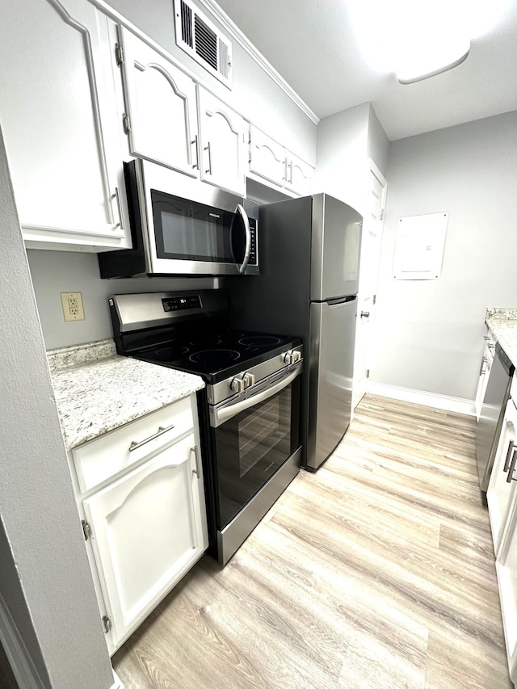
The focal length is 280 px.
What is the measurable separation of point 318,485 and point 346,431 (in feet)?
2.26

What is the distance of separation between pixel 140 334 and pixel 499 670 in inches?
73.5

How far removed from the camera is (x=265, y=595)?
1133 millimetres

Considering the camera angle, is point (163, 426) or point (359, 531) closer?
point (163, 426)

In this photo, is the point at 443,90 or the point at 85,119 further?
the point at 443,90

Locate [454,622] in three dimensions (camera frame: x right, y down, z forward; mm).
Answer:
(739, 1048, 1044)

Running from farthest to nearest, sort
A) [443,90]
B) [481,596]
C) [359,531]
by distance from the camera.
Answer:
[443,90]
[359,531]
[481,596]

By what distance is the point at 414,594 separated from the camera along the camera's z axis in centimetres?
114

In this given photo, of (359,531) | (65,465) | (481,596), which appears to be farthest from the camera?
(359,531)

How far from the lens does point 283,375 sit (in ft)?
4.76

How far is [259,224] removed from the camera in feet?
5.35

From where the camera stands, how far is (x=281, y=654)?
3.13 feet

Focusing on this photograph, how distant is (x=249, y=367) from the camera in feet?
3.84

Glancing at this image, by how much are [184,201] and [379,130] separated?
2.06m

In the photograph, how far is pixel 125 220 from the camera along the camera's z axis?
1081mm

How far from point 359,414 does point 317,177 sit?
7.01ft

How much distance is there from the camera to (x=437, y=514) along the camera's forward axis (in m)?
1.53

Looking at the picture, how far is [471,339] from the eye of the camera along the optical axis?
8.18 ft

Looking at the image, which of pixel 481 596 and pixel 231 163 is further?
pixel 231 163

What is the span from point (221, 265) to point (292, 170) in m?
1.12

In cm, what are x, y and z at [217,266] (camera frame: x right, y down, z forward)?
(-20, -39, 137)

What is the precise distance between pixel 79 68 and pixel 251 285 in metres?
1.13

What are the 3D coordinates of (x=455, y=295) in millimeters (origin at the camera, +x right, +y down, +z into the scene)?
(1783, -447, 2510)
